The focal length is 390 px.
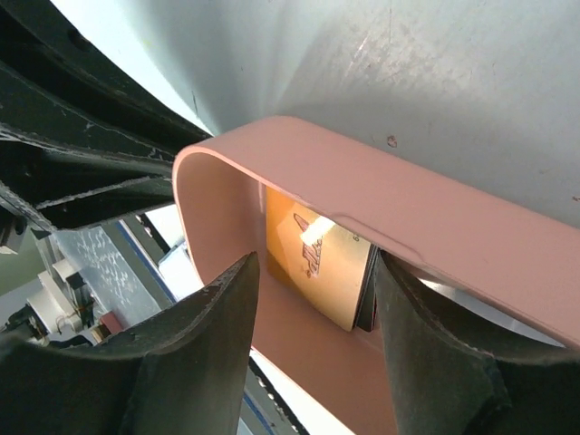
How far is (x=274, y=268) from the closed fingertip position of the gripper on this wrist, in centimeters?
5.2

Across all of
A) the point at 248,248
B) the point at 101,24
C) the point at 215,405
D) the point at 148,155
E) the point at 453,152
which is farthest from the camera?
the point at 101,24

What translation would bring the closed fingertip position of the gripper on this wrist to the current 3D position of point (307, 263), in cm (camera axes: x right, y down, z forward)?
(-0.2, 0.3, 2.5)

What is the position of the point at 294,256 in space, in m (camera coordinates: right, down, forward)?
(0.002, 0.018, 0.179)

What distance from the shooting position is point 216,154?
0.417 feet

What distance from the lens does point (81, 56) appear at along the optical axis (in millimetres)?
145

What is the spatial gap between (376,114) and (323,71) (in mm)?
25

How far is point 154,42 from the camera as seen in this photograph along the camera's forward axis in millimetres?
203

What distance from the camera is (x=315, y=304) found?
7.30 inches

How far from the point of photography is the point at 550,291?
0.265 ft

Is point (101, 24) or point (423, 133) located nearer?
point (423, 133)

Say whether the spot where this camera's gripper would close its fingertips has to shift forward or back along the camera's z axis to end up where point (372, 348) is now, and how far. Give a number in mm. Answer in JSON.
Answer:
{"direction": "forward", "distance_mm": 26}

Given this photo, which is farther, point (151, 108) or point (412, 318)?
point (151, 108)

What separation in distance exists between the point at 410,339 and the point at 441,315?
13mm

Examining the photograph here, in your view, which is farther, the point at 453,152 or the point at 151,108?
the point at 151,108

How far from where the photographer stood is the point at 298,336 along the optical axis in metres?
0.18

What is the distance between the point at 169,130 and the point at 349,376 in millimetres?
130

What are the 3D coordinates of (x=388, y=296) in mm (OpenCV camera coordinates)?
(32, 26, 124)

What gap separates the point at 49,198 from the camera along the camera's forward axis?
16.1 centimetres

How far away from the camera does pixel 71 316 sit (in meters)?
0.99

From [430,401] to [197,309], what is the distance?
0.06 m

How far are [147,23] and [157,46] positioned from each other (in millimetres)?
12

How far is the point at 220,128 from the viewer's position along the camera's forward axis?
0.643 ft

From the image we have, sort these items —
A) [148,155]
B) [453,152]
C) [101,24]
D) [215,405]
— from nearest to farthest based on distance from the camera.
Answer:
[215,405], [453,152], [148,155], [101,24]

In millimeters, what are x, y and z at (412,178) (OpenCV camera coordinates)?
(37, -12, 114)

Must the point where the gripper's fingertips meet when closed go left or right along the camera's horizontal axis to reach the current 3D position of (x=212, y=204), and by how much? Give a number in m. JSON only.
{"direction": "left", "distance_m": 0.043}
